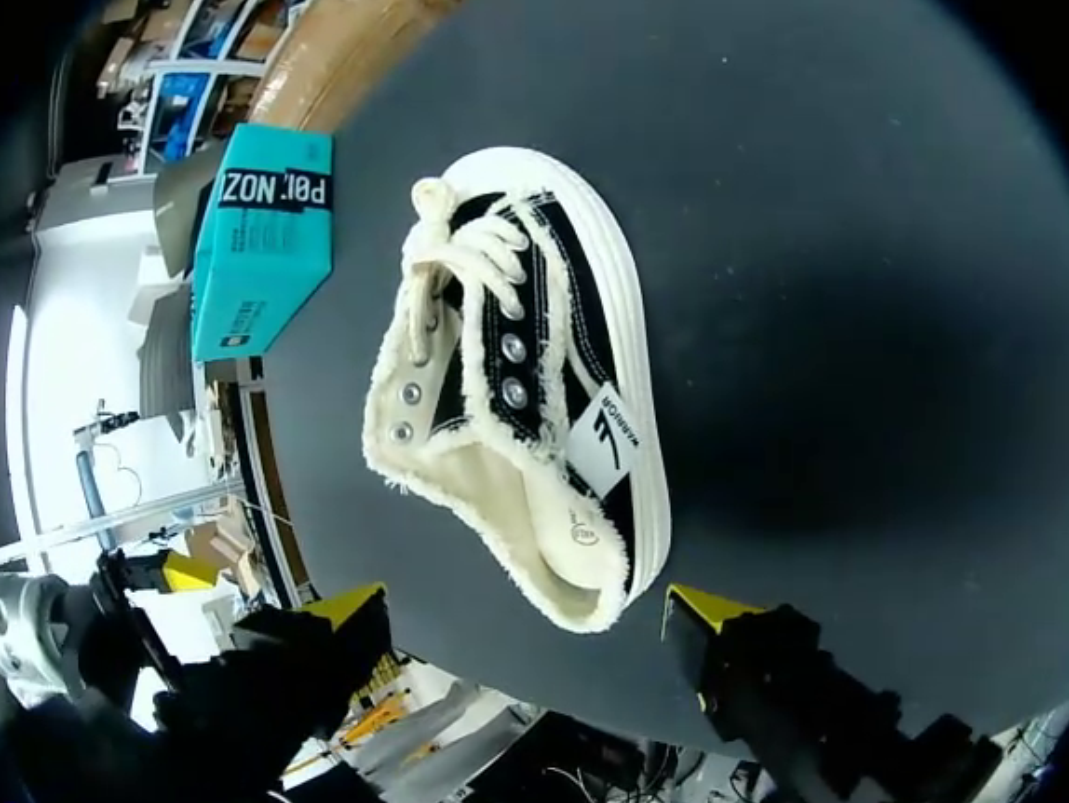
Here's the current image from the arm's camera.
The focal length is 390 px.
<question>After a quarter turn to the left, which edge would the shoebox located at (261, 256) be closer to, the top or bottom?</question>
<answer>bottom</answer>
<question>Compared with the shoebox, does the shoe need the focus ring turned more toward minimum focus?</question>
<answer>yes</answer>
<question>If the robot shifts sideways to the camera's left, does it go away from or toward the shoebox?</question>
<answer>toward</answer>
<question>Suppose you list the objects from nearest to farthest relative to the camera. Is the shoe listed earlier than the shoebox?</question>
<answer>yes</answer>
